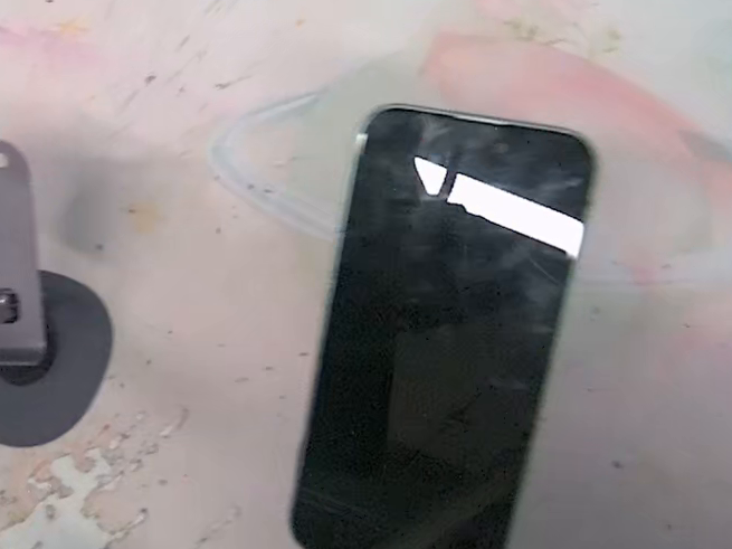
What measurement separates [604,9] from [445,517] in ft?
1.01

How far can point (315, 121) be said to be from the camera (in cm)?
41.6

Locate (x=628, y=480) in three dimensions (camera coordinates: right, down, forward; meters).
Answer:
(0.100, 0.078, 0.350)

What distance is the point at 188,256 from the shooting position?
37.3 cm

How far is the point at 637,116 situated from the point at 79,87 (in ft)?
0.98

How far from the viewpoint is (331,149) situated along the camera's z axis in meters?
0.41

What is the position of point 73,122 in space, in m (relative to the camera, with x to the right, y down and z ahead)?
(-0.166, -0.081, 0.402)

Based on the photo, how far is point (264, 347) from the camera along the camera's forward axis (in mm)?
357

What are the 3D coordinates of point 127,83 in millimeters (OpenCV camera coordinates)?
(-138, -103, 417)

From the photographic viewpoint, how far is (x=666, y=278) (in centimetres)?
39.3

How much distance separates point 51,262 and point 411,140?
213 millimetres

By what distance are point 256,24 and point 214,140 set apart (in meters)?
0.08

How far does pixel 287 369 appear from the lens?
1.160 feet

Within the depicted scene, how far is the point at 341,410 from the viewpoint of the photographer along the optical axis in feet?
0.85

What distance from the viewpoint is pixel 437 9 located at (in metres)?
0.46

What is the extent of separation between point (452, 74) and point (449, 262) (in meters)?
0.21

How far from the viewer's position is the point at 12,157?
0.870 feet
